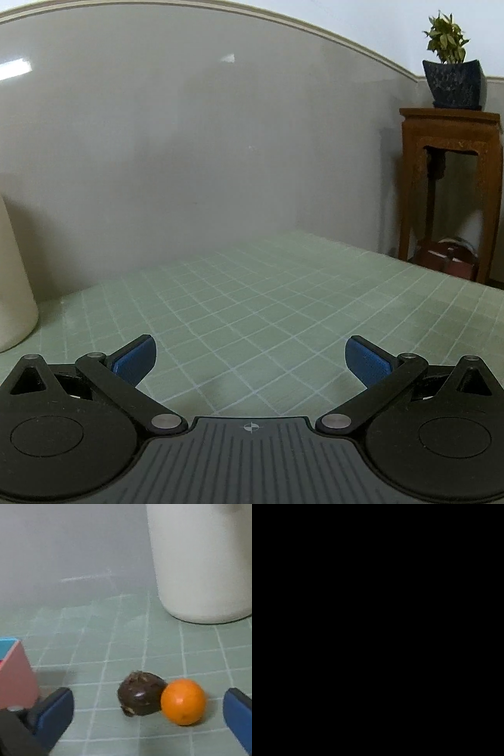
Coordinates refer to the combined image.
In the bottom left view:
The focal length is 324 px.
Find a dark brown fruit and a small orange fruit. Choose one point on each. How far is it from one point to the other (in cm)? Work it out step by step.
Dark brown fruit: at (140, 692), depth: about 22.5 cm
Small orange fruit: at (182, 700), depth: about 20.4 cm
Offset in the image plane: about 2.8 cm
Depth offset = 22.5 - 20.4 = 2.1 cm
Straight-line distance = sqrt(offset in the image plane^2 + depth offset^2) = sqrt(2.8^2 + 2.1^2) = 3.5 cm
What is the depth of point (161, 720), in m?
0.224
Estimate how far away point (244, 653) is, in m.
0.283
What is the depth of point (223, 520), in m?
0.280
